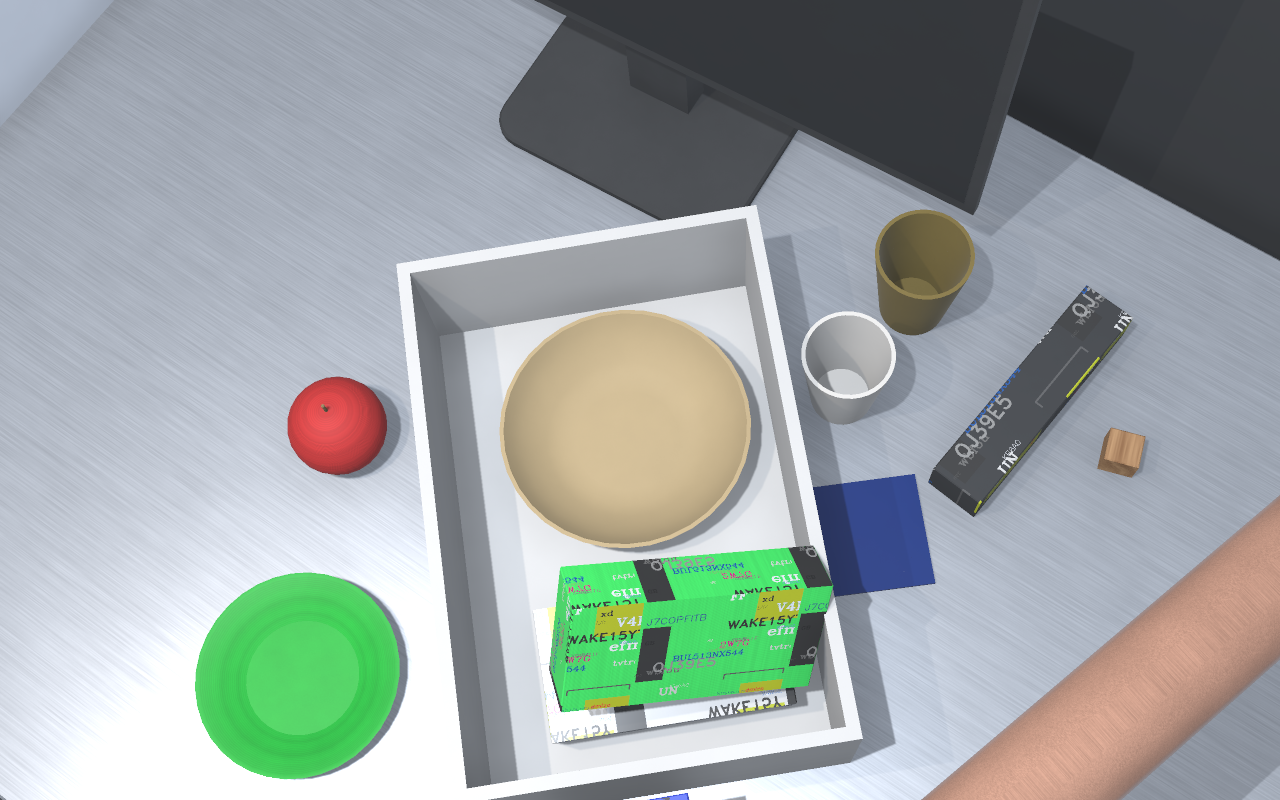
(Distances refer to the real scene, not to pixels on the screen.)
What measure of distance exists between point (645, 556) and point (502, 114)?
0.39 meters

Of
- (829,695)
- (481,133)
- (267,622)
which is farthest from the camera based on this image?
(481,133)

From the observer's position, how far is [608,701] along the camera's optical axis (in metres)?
1.01

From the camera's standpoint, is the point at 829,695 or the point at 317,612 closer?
the point at 829,695

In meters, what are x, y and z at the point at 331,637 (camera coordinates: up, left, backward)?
(-0.174, 0.225, -1.144)

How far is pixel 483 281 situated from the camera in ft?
3.75

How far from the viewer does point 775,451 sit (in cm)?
117.4

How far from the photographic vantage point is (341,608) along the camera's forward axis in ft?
3.75

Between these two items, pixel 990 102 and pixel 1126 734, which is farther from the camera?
pixel 990 102

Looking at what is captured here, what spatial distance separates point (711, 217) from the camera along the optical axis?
3.654ft

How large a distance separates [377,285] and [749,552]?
40.9cm

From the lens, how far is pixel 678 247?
1.14 m

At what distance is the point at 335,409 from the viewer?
1137mm

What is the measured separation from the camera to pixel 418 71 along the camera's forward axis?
1.31 m

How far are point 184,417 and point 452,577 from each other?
0.28 m

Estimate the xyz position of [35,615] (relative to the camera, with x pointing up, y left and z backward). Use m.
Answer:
(-0.161, 0.451, -1.167)

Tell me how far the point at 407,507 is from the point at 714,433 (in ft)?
0.78

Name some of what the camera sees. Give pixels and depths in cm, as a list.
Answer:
- tile [874,535]: 114.7 cm
- box [1029,400]: 114.1 cm
